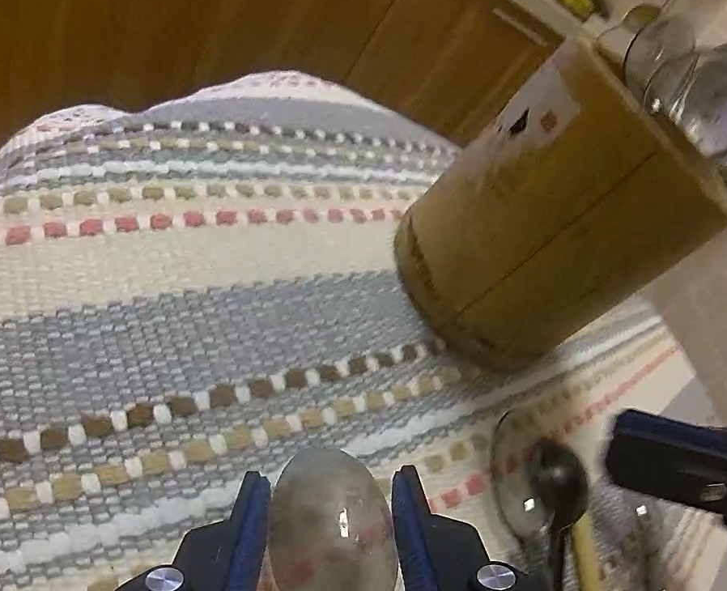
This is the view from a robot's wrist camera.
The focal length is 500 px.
(1) What's the depth to the spot at pixel (642, 418), in centimetres? Roughly is fine. Number only.
Solution: 17
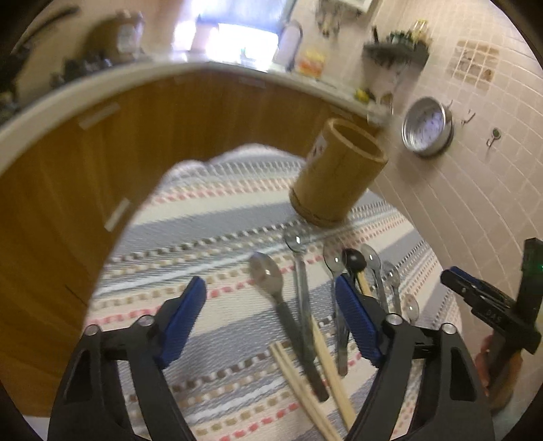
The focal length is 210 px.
(2) What's the depth to the spot at pixel (243, 386), in centimetres? Roughly is fine. Number only.
Solution: 13
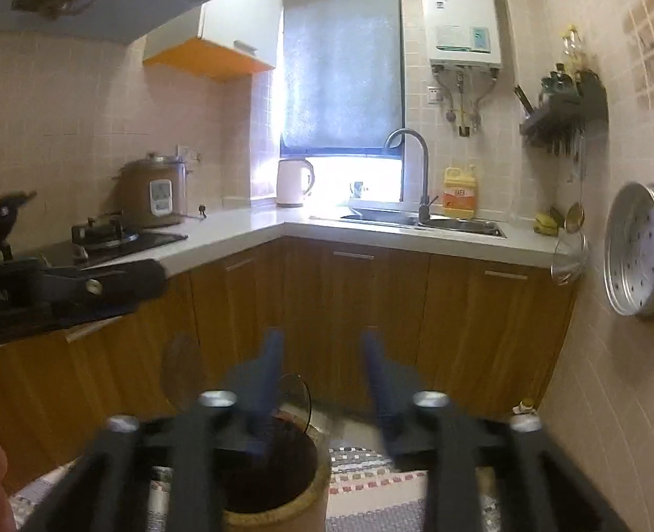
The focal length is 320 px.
(3) What's the depth to the spot at pixel (94, 208), in centimetres? Roughly is fine. Number only.
Solution: 94
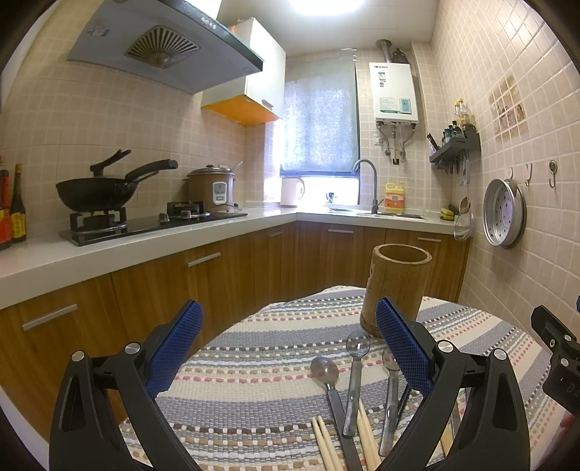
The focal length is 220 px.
(4) What's the depth to the spot at pixel (336, 274), in centimetres? Roughly is fine. Number only.
Solution: 125
